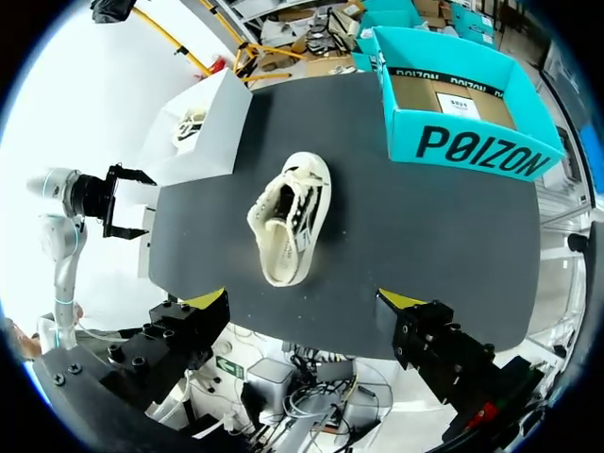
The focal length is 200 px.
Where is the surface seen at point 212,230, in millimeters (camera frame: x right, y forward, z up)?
(-234, 478, -17)

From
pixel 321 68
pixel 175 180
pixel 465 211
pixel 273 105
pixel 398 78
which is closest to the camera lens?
pixel 465 211

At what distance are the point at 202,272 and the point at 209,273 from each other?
0.027m

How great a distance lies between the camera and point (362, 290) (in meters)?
0.335

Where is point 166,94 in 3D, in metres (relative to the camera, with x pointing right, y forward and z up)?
(-1.158, 1.115, 1.094)

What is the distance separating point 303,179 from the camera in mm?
331

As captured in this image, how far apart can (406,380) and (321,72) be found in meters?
2.304

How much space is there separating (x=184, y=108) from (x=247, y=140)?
343 mm

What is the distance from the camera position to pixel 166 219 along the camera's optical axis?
57.0cm

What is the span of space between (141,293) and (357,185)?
182.1cm

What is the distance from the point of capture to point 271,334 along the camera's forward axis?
381mm

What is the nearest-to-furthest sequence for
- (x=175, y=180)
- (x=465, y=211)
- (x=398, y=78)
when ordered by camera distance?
1. (x=465, y=211)
2. (x=398, y=78)
3. (x=175, y=180)

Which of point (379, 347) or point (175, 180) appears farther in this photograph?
point (175, 180)

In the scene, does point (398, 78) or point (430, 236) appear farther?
point (398, 78)

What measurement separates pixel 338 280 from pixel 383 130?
32.2 centimetres

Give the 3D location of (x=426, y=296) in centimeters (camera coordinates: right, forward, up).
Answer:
(22.0, 29.2, -13.0)

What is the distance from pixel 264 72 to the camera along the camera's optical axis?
65.27 inches

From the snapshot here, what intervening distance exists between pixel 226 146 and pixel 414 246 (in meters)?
0.483

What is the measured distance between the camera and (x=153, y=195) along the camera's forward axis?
49.63 inches

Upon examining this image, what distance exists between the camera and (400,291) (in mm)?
311

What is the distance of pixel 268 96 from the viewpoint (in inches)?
19.84

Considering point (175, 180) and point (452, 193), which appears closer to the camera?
point (452, 193)

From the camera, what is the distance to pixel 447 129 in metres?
0.212
